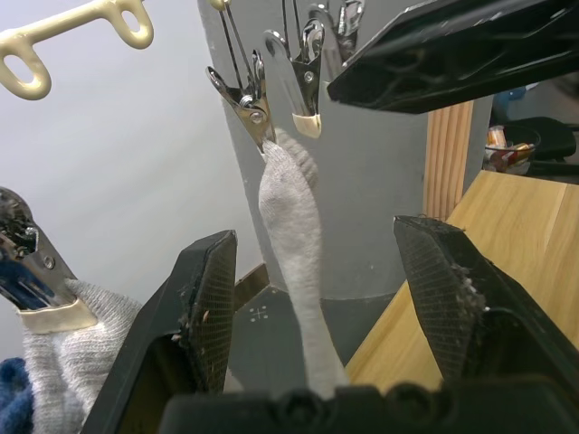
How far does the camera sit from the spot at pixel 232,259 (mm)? 102 millimeters
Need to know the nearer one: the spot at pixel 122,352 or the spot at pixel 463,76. the spot at pixel 122,352
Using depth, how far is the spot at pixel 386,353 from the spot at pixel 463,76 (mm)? 232 millimeters
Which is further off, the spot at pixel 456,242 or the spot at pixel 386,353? the spot at pixel 386,353
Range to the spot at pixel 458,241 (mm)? 80 millimeters
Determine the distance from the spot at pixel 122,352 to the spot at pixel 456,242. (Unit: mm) 71 millimeters
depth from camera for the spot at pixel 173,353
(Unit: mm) 65 millimeters
